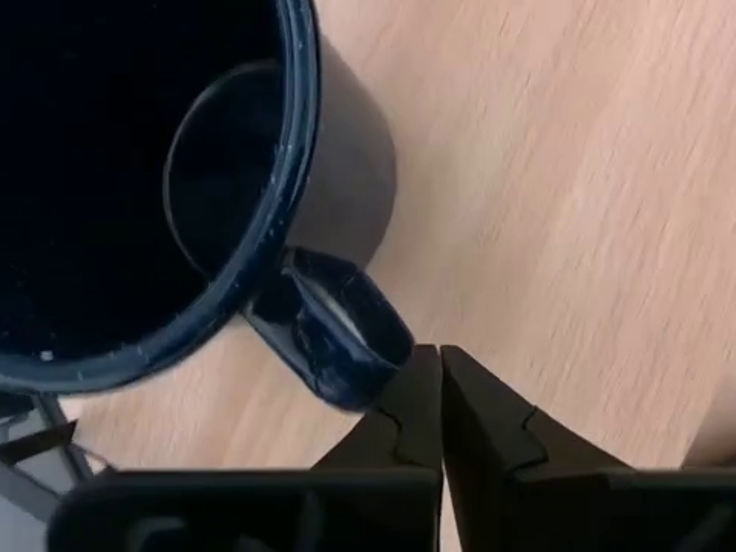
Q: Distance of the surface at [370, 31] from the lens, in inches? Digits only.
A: 6
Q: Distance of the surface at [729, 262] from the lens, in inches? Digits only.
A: 5
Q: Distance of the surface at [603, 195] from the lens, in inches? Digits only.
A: 6
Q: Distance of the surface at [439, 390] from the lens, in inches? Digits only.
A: 3
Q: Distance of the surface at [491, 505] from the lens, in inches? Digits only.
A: 3
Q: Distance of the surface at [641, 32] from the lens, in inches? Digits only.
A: 5
